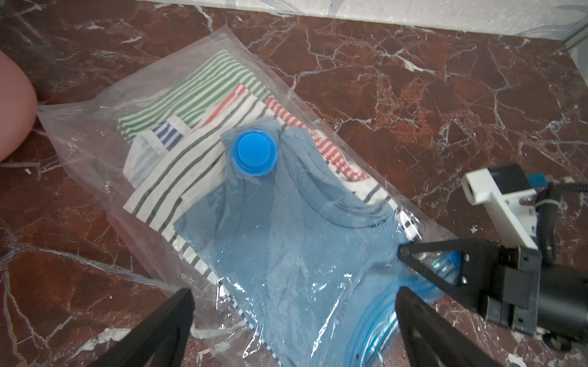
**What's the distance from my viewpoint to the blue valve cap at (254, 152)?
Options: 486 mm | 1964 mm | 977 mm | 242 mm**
242 mm

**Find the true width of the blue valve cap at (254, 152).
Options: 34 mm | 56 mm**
56 mm

